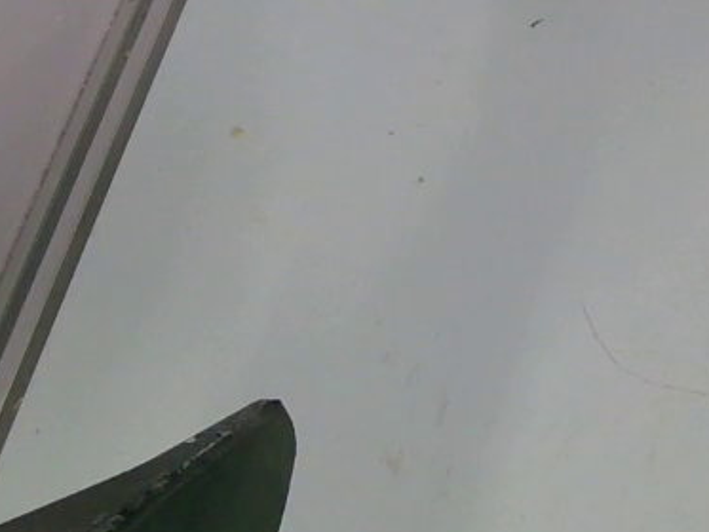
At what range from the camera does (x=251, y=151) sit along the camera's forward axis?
1.334ft

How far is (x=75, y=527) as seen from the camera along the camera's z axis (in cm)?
9.5

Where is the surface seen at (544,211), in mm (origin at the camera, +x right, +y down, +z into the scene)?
(86, -25, 362)

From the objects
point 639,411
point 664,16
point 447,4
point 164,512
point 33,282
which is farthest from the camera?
point 33,282

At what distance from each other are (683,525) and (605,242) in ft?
0.41

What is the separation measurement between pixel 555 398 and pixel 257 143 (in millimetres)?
184

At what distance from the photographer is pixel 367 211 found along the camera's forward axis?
38.4 cm

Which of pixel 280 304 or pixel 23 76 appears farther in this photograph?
pixel 23 76

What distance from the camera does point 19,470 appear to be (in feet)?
1.29

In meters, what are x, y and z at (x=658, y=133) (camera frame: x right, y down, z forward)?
(0.139, -0.061, 0.359)

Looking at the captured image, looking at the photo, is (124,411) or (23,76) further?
(23,76)

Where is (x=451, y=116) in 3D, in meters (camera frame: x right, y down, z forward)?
(0.046, -0.069, 0.386)

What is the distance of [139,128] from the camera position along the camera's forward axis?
424mm

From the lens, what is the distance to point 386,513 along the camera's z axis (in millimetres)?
345

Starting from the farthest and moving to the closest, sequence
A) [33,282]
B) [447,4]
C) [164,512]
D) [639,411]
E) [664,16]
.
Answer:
[33,282] > [447,4] > [664,16] > [639,411] > [164,512]

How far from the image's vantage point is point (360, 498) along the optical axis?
349 mm

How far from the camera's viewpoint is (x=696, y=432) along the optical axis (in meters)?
0.32

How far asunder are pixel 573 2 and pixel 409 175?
0.12 metres

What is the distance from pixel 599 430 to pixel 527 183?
116 millimetres

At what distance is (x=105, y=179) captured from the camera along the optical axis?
434 mm

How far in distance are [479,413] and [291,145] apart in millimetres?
155

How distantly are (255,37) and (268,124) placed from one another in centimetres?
4.7

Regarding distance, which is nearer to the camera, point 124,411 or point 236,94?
point 124,411
